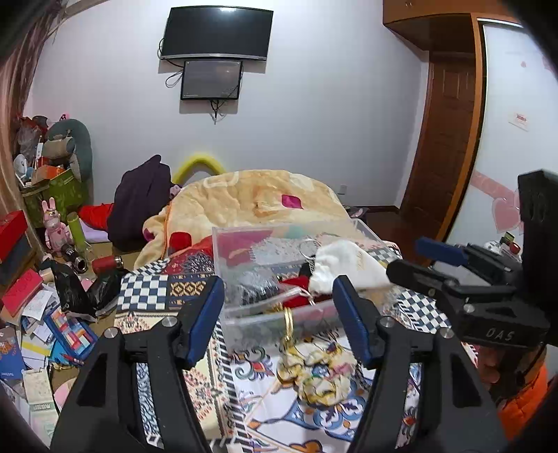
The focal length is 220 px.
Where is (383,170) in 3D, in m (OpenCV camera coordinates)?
(1.097, -0.580, 2.036)

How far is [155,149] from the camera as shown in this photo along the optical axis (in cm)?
129.1

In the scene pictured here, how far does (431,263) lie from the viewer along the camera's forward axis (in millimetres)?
1305

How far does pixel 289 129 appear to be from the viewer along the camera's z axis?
1.543 m

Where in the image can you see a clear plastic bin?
[272,319]

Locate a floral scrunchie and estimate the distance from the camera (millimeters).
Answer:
(321,373), 202 millimeters

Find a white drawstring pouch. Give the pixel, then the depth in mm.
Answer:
[345, 261], 259 mm

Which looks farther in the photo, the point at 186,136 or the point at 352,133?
the point at 352,133

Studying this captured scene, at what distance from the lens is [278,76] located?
4.247 feet

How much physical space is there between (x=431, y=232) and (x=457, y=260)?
2.185 metres

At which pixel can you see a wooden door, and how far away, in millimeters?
(443, 146), 1562 millimeters

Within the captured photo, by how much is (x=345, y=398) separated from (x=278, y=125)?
1.634m

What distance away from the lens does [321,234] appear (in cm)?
36.9

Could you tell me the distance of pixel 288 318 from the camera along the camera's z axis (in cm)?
18.8

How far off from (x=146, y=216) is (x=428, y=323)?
2.797 ft

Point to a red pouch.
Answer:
(296, 301)

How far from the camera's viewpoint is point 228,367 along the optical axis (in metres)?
0.201

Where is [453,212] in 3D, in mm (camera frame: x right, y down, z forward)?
(1145, -84, 1064)

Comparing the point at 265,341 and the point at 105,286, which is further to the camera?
the point at 105,286

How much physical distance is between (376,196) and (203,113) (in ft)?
6.227

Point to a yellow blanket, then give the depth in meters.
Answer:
(251, 206), 0.798 meters

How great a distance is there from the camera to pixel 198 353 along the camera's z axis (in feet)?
0.227

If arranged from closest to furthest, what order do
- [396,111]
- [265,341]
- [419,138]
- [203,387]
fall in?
[203,387], [265,341], [396,111], [419,138]
